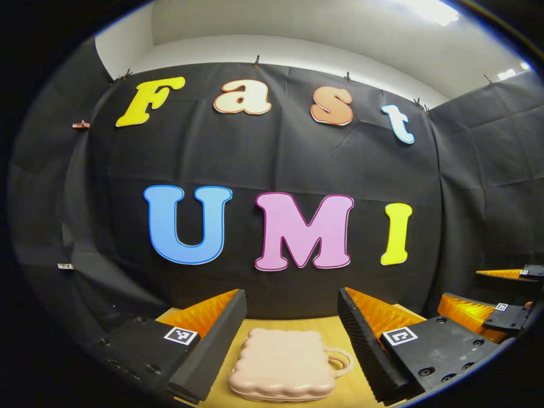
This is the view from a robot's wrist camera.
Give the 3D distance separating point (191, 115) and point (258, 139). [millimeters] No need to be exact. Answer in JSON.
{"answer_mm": 308}

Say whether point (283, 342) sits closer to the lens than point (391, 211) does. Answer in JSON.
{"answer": true}

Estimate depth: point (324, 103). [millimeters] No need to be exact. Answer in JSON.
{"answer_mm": 769}

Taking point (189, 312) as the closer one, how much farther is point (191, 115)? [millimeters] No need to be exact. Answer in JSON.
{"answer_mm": 558}

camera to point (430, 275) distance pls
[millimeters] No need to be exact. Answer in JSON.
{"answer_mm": 747}

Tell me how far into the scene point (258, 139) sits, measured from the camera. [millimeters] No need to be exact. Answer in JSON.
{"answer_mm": 701}

